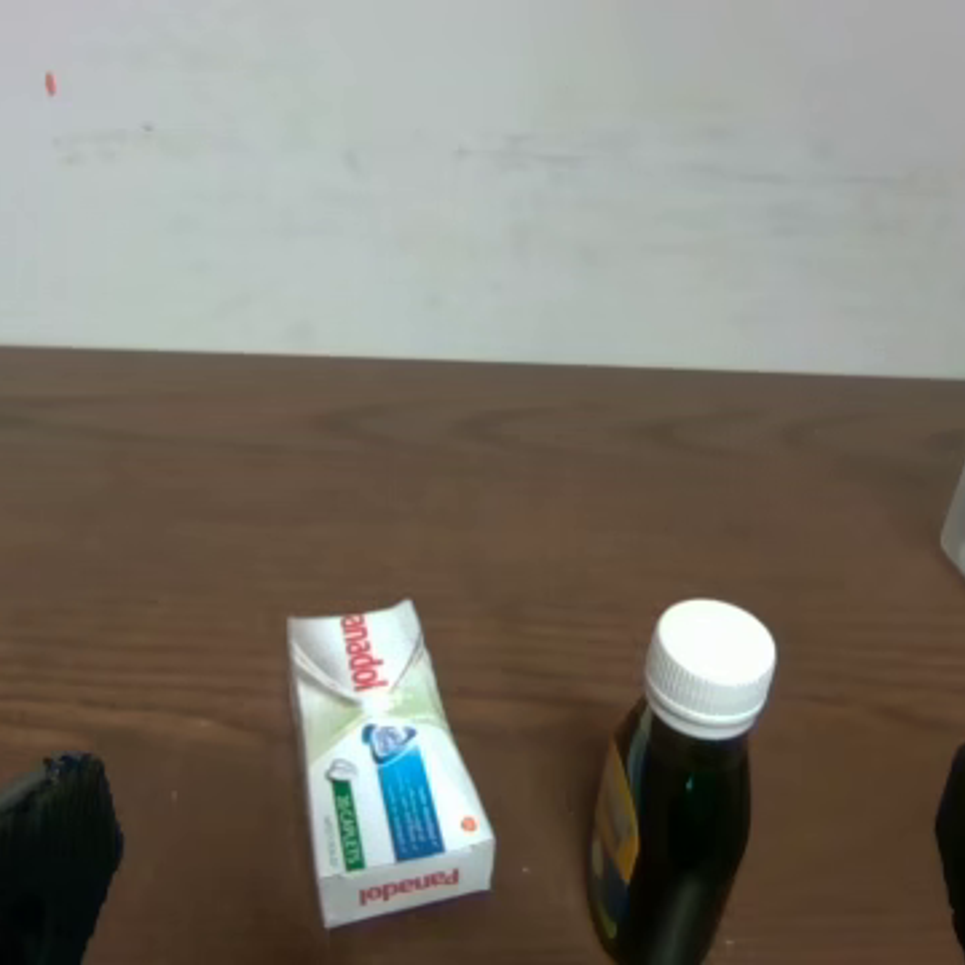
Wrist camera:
> In the wrist camera image, does the gripper need to move up or down to point straight at the white Panadol box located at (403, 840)? Answer in a sentence.
Head down to aim at the white Panadol box.
> Would you say the bottle is less than 6 centimeters from the gripper's fingertips? (yes/no)
No.
> Does the white Panadol box appear on the left or right relative to the tool tip? Tell me briefly.
The white Panadol box? left.
> how much further does the gripper need to advance to be level with the white Panadol box
[centimetres] Tell me briefly.
The white Panadol box: 10.7 centimeters.
